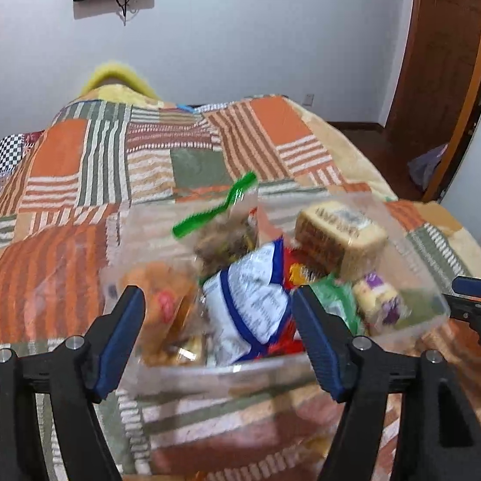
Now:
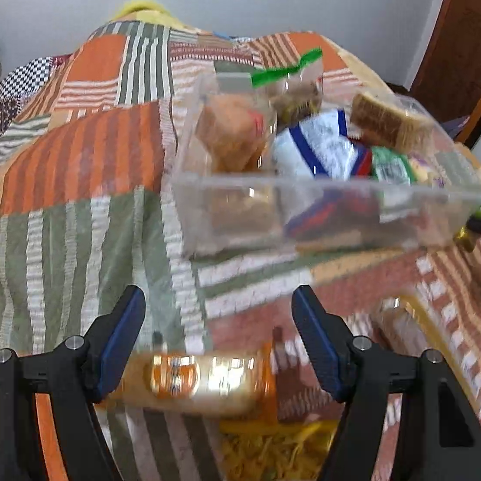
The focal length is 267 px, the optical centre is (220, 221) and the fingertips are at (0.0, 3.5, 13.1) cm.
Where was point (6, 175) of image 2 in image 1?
out of view
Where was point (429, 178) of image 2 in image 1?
[377, 305]
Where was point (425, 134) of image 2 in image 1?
[376, 254]
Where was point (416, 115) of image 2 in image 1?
[365, 233]
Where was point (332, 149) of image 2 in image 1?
[257, 305]
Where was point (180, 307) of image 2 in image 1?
[130, 437]
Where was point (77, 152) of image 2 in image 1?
[32, 286]
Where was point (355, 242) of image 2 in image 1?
[290, 378]
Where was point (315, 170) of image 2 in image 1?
[240, 329]
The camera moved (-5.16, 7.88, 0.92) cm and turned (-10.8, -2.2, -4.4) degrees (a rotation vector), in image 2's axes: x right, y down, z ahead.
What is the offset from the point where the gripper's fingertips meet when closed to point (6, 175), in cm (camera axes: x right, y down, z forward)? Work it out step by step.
Same point in image 1: out of view, so can't triangulate
Depth: about 20.7 cm
Right of the camera: about -22.1 cm
Down from the camera: about -4.8 cm
From the fingertips = (right, down, depth) - fingertips = (-22.1, -4.8, 20.7) - (0.0, 3.5, 13.1) = (-22.1, -8.3, 7.6) cm
Would closing now pinch that exact spot? no
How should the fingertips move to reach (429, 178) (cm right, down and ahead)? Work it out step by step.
Same point in image 1: (377, 305)
Lens distortion: too large to triangulate
Depth: about 17.6 cm
Right of the camera: about 18.1 cm
Down from the camera: about -3.7 cm
From the fingertips = (right, down, depth) - fingertips = (18.1, -3.7, 17.6) - (0.0, 3.5, 13.1) = (18.1, -7.2, 4.5) cm
Would closing now pinch that exact spot? no
